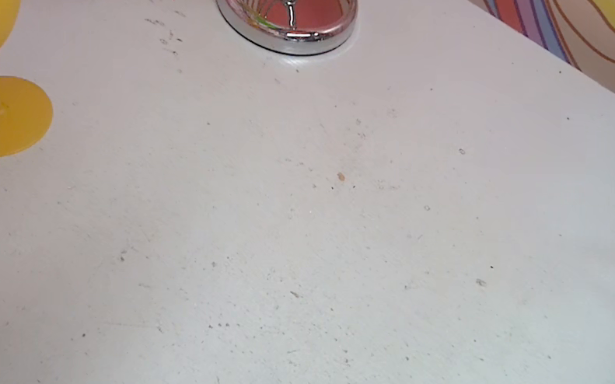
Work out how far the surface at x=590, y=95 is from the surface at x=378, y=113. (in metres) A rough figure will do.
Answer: 0.26
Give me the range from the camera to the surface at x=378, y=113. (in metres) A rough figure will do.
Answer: 0.49
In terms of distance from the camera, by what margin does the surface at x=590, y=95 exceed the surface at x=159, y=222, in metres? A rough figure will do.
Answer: 0.20
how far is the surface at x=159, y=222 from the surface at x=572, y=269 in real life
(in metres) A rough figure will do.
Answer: 0.34
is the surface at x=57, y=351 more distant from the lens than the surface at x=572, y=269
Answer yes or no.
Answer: no
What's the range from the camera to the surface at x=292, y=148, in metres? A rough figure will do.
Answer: 0.45
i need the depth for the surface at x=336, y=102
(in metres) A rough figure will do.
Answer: 0.49
